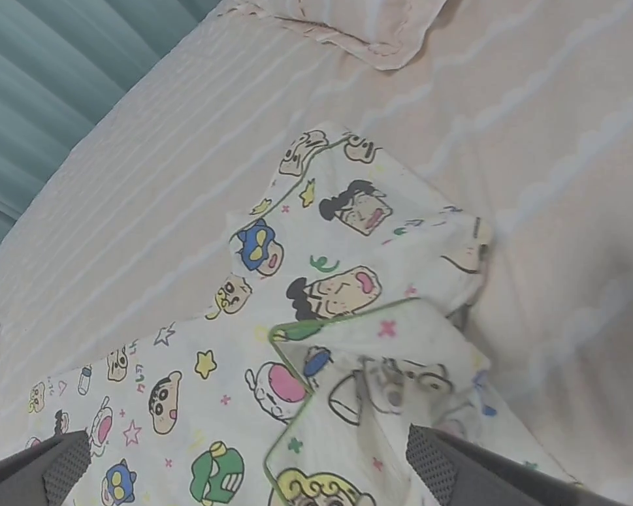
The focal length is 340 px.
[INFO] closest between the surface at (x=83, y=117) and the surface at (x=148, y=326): The surface at (x=148, y=326).
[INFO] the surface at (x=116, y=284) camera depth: 37 cm.
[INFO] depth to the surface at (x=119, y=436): 25 cm.
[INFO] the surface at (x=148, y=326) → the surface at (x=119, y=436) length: 11 cm.
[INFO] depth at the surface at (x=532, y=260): 18 cm.
